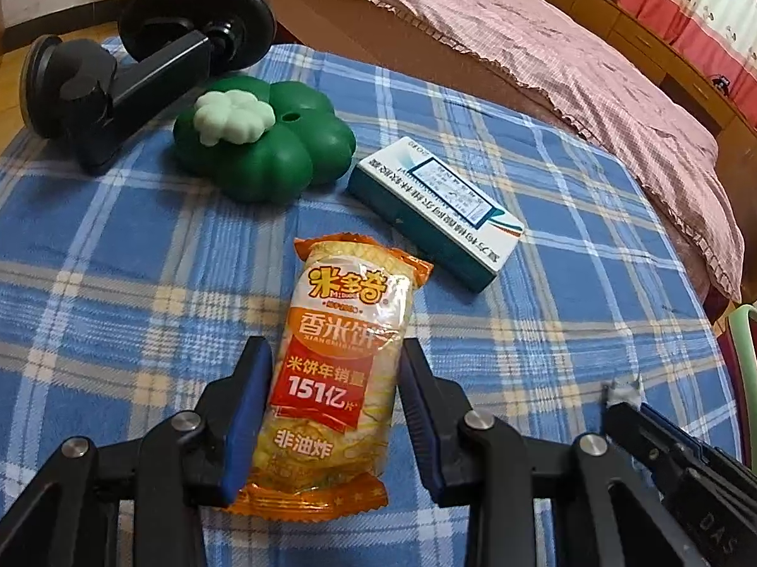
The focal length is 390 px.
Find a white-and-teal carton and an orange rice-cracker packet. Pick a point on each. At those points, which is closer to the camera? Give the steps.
White-and-teal carton: at (438, 214), depth ≈ 18.3 cm
Orange rice-cracker packet: at (343, 374), depth ≈ 10.6 cm
Compare the depths: 10.6 < 18.3
Closer: orange rice-cracker packet
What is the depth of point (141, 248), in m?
0.154
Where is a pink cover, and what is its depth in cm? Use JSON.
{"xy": [500, 20], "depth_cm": 88.5}
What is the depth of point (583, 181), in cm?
29.2
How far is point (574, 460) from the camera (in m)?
0.062
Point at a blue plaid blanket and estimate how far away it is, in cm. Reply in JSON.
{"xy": [89, 241], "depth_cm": 14.9}
